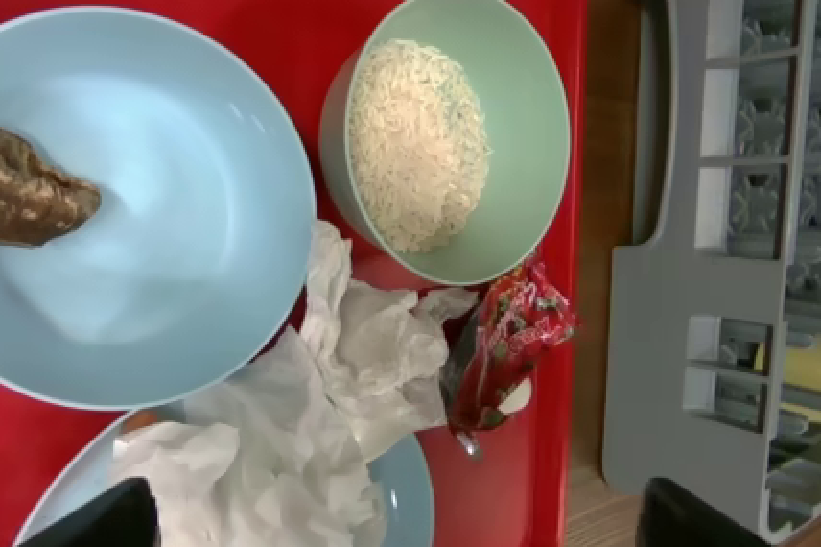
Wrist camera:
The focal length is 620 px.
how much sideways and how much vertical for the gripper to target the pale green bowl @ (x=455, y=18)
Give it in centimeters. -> Right: 2.2 centimetres; up: 6.0 centimetres
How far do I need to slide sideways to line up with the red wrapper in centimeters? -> Right: 6.7 centimetres
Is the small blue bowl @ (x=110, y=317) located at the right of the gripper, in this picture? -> No
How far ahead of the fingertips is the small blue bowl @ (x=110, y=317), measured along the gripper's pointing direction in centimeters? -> Approx. 12.9 centimetres
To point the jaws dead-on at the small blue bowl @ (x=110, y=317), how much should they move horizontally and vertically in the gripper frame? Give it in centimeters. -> Left: 10.7 centimetres; down: 3.7 centimetres
